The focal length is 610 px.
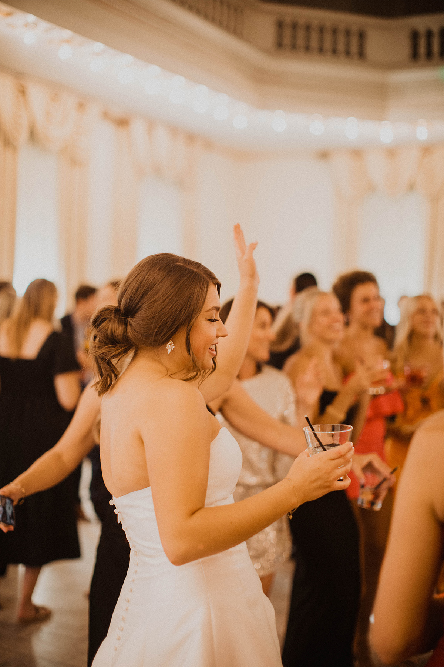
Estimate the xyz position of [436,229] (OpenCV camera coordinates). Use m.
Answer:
(3.01, -1.45, 8.61)

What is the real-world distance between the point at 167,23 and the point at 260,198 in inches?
159

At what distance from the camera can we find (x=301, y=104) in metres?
7.36

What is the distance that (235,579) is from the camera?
57.9 inches

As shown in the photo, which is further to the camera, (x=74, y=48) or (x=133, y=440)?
(x=74, y=48)

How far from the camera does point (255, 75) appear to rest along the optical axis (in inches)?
281

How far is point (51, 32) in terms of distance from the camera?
5359 mm

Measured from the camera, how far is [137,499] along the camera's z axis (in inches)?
54.9

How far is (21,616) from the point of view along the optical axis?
10.1ft

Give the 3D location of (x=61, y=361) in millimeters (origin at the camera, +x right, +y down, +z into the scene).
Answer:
(-899, 157, 3453)

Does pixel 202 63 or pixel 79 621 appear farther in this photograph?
pixel 202 63

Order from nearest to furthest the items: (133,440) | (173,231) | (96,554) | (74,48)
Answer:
(133,440), (96,554), (74,48), (173,231)

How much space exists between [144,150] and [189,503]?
7.25m

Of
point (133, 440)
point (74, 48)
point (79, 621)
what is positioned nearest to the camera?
point (133, 440)

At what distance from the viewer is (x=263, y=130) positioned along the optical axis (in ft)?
27.5

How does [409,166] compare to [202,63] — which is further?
[409,166]

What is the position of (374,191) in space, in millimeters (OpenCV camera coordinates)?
(2257, -2088, 9070)

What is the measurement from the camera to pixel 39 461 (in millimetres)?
1999

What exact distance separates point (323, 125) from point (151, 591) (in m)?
7.61

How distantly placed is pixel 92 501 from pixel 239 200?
7708mm

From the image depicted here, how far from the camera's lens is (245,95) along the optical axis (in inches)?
276

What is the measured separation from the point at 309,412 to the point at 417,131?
645 centimetres

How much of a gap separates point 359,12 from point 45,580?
311 inches
